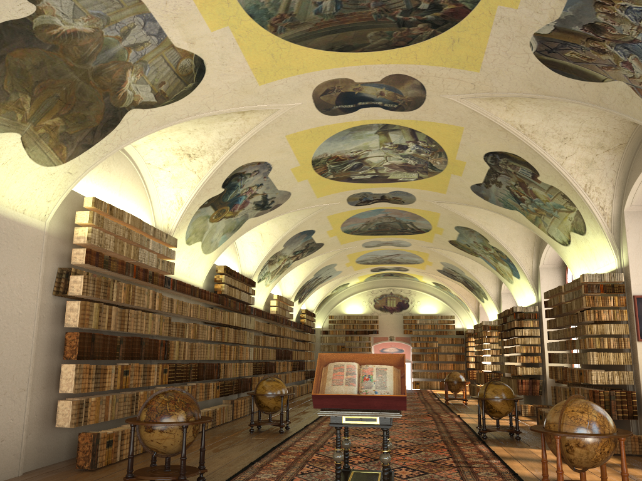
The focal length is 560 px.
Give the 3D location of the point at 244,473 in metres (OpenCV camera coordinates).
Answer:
(-1.27, 3.66, 9.18)

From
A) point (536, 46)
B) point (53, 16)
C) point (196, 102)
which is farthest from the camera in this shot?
point (196, 102)

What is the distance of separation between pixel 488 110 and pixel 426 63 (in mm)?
2080

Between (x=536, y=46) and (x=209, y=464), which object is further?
(x=209, y=464)

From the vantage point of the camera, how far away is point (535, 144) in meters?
12.3

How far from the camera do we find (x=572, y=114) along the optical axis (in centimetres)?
1134

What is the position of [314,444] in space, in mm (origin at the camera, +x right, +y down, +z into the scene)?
(-146, 4281, 12332)

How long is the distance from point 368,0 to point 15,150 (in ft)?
19.5

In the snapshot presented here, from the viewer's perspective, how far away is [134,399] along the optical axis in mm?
11610

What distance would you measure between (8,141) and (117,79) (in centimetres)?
193

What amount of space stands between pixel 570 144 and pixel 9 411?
39.0 feet

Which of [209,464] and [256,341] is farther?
[256,341]

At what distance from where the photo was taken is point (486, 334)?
90.5 feet

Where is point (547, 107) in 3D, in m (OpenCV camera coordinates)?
(4.59, -2.92, 11.25)

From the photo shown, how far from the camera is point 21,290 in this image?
9017mm

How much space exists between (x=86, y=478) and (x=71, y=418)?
1166 millimetres

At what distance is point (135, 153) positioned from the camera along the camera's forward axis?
42.4 ft

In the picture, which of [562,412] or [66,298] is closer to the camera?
[562,412]

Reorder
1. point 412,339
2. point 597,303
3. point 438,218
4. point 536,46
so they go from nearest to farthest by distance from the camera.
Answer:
1. point 536,46
2. point 597,303
3. point 438,218
4. point 412,339

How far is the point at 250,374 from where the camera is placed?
20593 millimetres

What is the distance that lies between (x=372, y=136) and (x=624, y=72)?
6621mm

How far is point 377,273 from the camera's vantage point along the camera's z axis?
36443mm

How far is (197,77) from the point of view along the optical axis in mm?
10043
